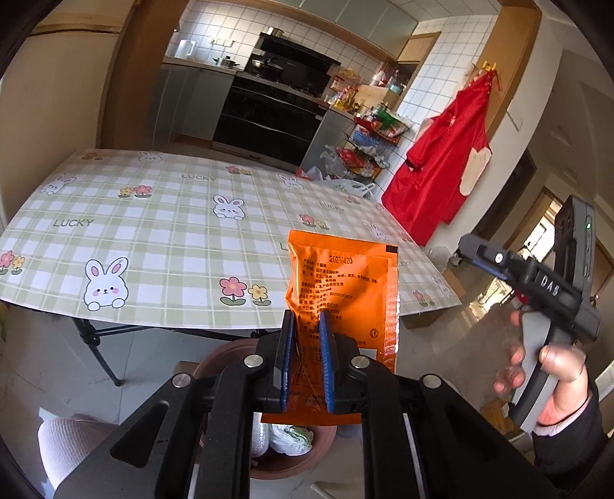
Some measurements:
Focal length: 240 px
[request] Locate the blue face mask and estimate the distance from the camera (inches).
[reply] I can't see the blue face mask here.
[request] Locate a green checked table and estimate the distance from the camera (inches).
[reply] <161, 238>, 13.7 inches
